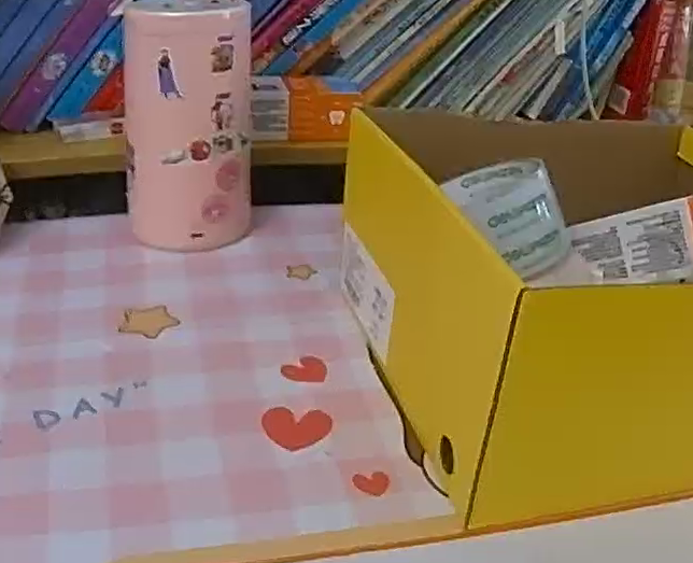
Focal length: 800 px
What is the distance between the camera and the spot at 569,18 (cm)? 69.3cm from the camera.
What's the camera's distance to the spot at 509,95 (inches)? Estimated at 28.1in.
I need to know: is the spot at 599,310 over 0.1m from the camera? Yes
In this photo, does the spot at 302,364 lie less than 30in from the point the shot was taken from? Yes
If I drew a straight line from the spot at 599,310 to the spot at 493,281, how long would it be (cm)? roughly 4.0cm
